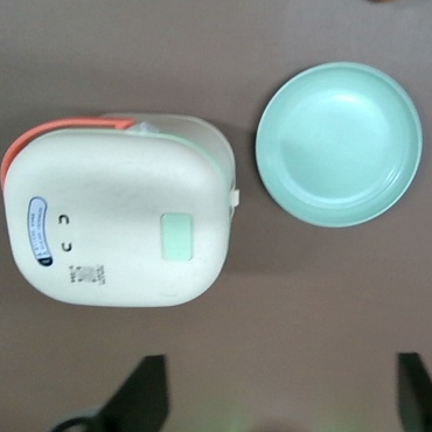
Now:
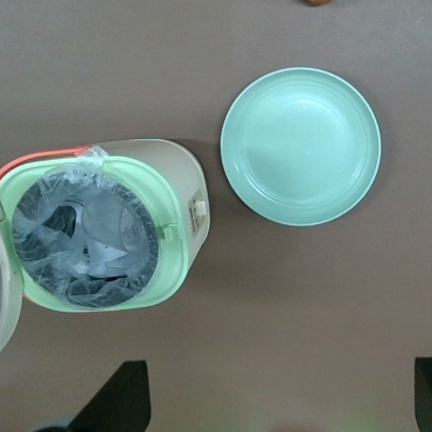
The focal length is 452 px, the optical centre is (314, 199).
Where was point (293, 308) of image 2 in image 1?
[301, 307]
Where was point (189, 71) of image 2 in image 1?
[233, 49]
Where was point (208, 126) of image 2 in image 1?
[244, 111]
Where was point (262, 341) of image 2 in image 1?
[263, 337]
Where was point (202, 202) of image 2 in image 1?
[236, 193]
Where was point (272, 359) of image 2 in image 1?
[270, 355]
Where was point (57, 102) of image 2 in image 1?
[79, 60]
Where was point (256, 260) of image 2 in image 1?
[271, 255]
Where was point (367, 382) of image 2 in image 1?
[361, 384]
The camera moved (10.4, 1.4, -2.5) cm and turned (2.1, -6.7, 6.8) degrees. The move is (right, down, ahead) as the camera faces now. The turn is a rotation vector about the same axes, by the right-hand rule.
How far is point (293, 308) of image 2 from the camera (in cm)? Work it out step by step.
In image 1: (301, 307)
Lens distortion: small
With the camera's turn undone = (301, 307) rotated by (-2.1, 6.7, -6.8) degrees = (368, 323)
Parallax in x = 368 - 293 = 75 px
Pixels from centre = 368 - 314 = 54 px
Depth = (focal length * move right - pixels from centre * move ahead) / parallax = (452 * 10.4 - 54 * (-2.5)) / 75 = (4700.8 - (-135)) / 75 = 4835.8 / 75 = 64.5 cm
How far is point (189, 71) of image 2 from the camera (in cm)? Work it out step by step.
In image 1: (233, 49)
Lens distortion: small
With the camera's turn undone = (233, 49) rotated by (-2.1, 6.7, -6.8) degrees = (271, 77)
Parallax in x = 271 - 189 = 82 px
Pixels from centre = 271 - 314 = -43 px
Depth = (focal length * move right - pixels from centre * move ahead) / parallax = (452 * 10.4 - (-43) * (-2.5)) / 82 = (4700.8 - 107.5) / 82 = 4593.3 / 82 = 56.0 cm
